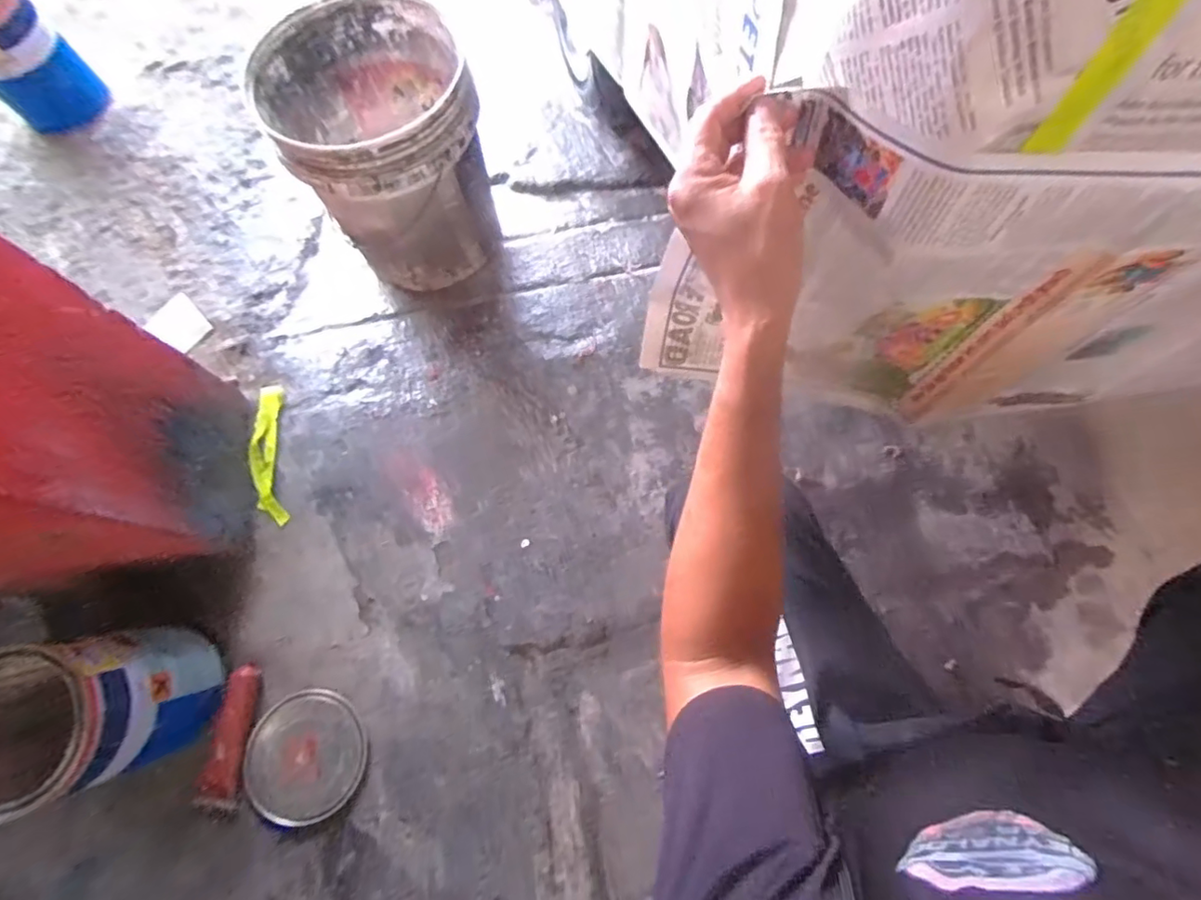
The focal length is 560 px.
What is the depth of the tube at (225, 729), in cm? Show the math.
Edge pixels: (245, 664), (214, 812)
True size ≈ 20.1 cm
Size in pixels = sqrt((245 - 214)^2 + (812 - 664)^2) = 151 px
Depth = focal length * true size / size in pixels = 560 * 20.1 / 151 = 74.5 cm
